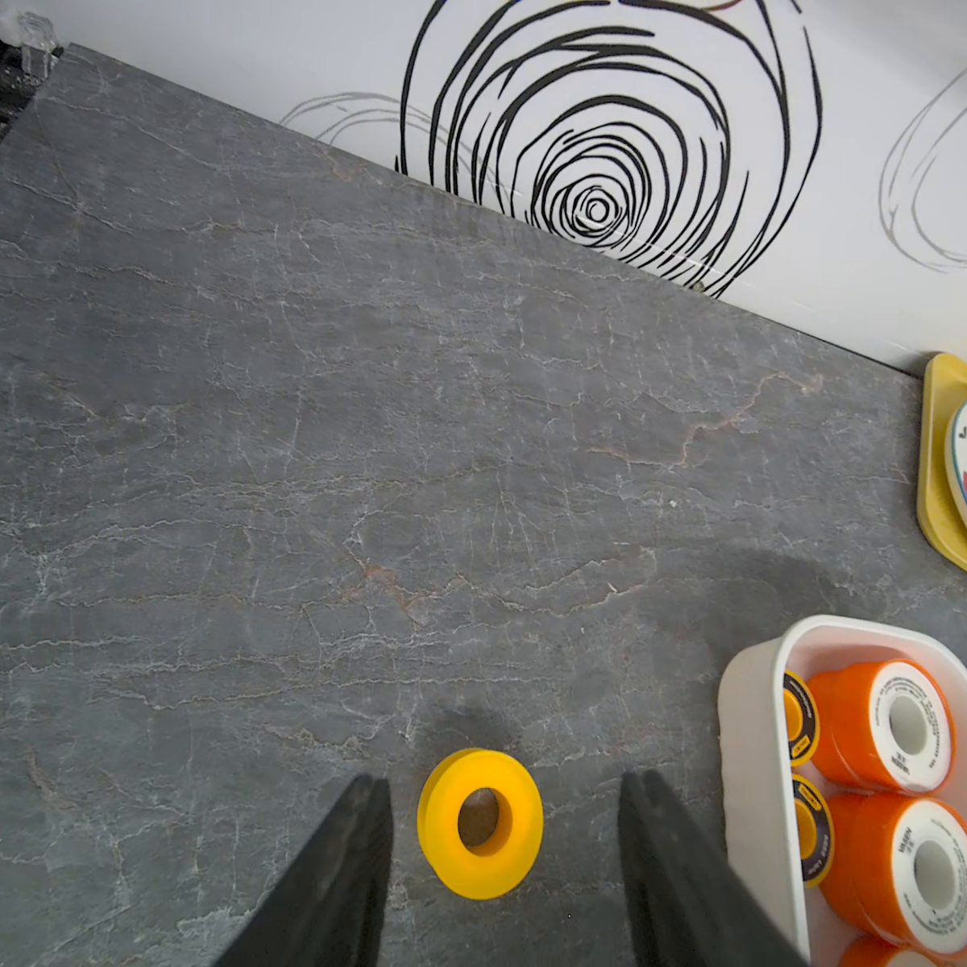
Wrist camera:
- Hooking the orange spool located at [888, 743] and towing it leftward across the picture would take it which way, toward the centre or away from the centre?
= toward the centre
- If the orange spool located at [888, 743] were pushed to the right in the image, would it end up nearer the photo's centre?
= no
